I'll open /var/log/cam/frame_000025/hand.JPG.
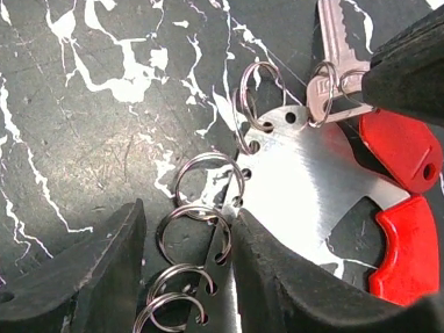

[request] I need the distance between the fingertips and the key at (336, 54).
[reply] Approximately 8.4 cm.
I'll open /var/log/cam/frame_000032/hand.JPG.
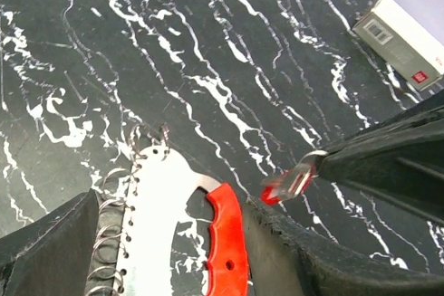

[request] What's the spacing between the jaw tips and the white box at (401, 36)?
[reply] Roughly 40.9 cm.
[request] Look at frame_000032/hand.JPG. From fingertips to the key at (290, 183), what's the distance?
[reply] It measures 8.8 cm.
